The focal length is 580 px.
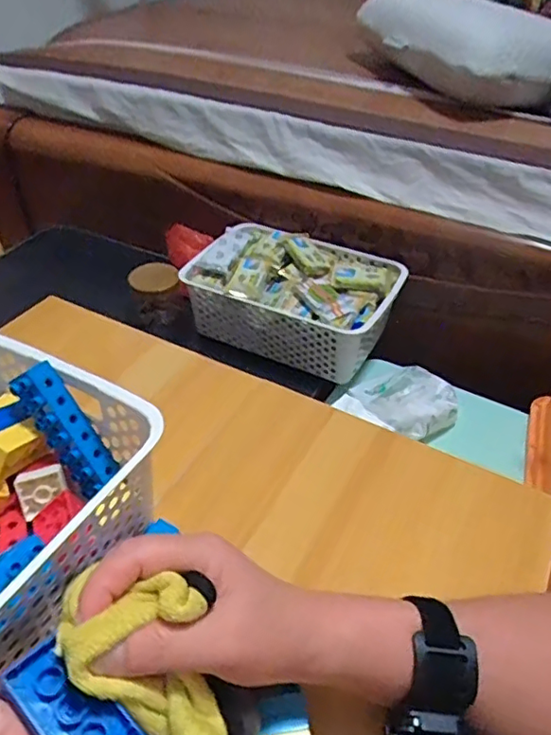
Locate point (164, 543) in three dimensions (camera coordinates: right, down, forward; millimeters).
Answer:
(-56, 89, 292)

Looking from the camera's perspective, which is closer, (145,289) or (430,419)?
(430,419)

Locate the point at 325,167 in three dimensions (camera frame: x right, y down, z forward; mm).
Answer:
(82, -329, 946)

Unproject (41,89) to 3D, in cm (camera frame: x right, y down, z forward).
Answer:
(-48.7, -57.7, 119.6)

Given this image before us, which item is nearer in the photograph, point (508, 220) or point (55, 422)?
point (55, 422)

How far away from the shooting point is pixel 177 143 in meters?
1.059

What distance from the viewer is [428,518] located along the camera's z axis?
57.7 centimetres

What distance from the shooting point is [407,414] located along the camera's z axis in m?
0.785

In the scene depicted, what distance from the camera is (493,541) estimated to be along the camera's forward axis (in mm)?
552

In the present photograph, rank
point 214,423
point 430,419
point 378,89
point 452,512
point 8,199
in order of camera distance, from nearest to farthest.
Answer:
point 452,512, point 214,423, point 430,419, point 378,89, point 8,199

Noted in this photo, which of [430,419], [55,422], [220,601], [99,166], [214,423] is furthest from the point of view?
[99,166]

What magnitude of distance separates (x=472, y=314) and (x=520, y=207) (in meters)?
0.177

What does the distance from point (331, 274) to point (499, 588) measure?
19.94 inches

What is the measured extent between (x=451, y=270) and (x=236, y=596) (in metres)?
0.744

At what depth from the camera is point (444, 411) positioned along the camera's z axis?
80.0 centimetres

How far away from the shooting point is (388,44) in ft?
3.509

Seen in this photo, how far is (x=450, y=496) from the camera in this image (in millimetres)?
552

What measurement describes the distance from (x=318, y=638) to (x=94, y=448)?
0.224m

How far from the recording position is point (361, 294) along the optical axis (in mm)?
855

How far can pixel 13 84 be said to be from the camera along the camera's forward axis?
48.36 inches

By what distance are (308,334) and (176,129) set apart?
503 millimetres

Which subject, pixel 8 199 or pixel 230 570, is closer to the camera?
pixel 230 570

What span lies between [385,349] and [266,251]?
312 millimetres
